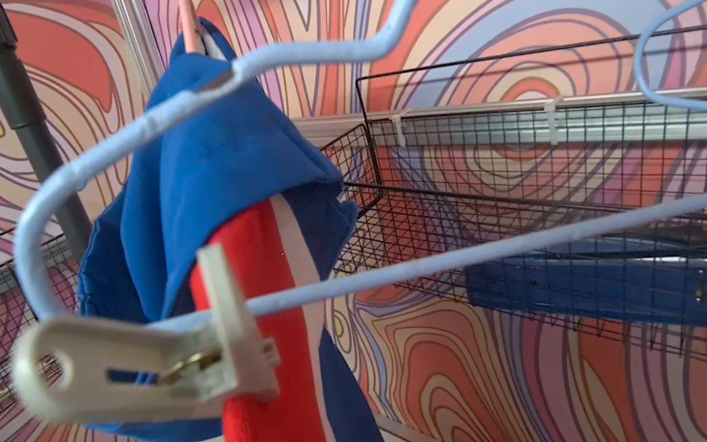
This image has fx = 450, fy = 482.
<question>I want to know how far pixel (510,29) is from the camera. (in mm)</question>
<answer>427mm.</answer>
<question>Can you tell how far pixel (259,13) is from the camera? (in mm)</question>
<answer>591mm.</answer>
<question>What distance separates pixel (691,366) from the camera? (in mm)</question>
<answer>453mm.</answer>
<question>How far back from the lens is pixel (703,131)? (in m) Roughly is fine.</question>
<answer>0.36m.</answer>
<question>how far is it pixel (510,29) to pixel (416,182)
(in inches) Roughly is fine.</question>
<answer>7in.</answer>
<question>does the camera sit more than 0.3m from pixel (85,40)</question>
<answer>Yes.</answer>
